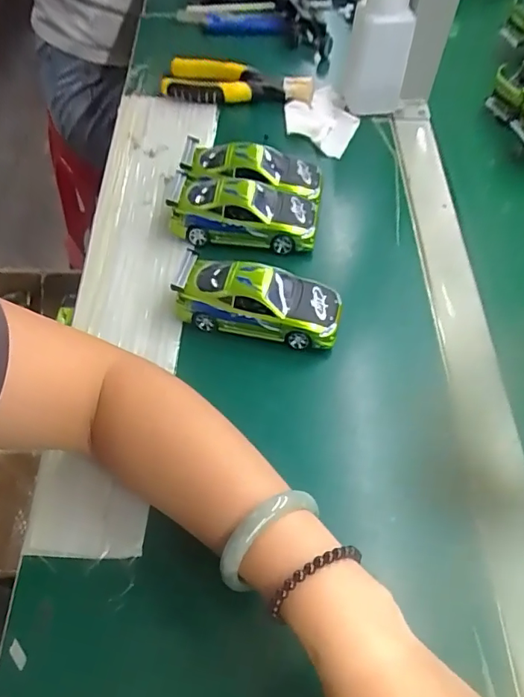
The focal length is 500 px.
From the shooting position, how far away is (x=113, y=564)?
0.285 metres

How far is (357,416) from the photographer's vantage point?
0.611m

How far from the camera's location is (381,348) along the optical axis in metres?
0.570

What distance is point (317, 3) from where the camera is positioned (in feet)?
2.706

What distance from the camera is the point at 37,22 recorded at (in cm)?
107.8

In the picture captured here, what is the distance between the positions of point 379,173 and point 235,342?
0.745 feet

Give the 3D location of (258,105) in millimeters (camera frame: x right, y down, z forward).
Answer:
(-7, -251, 664)

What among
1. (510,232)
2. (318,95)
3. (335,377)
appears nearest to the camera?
(335,377)

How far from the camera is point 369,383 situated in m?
0.591

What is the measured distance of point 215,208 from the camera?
18.69 inches

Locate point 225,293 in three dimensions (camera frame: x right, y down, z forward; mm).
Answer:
(-29, -33, 402)

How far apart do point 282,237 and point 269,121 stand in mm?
244

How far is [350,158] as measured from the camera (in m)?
0.593

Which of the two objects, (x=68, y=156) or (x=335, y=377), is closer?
(x=335, y=377)

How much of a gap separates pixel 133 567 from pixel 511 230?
88.4 cm

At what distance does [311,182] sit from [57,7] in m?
0.758

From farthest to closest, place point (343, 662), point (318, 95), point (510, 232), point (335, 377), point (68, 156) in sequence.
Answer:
point (68, 156)
point (510, 232)
point (318, 95)
point (335, 377)
point (343, 662)

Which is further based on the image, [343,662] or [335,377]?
[335,377]

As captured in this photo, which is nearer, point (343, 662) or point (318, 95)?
point (343, 662)

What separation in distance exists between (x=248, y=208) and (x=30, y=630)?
37.2cm

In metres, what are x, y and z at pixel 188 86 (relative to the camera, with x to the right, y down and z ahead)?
(-0.089, -0.280, 0.685)

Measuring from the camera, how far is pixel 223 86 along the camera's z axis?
66.0cm

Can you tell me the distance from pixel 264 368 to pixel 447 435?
0.232m
